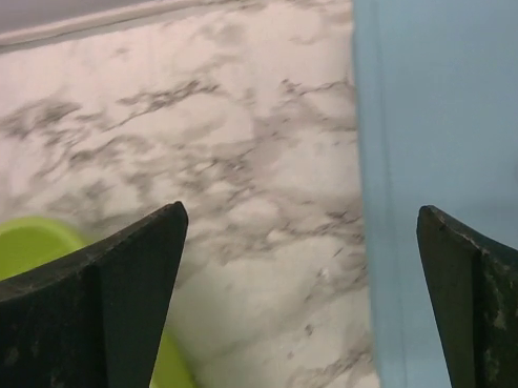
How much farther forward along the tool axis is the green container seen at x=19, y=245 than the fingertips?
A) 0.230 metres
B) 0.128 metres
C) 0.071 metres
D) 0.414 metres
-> C
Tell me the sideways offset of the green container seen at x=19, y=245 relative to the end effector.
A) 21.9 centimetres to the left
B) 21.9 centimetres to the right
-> A
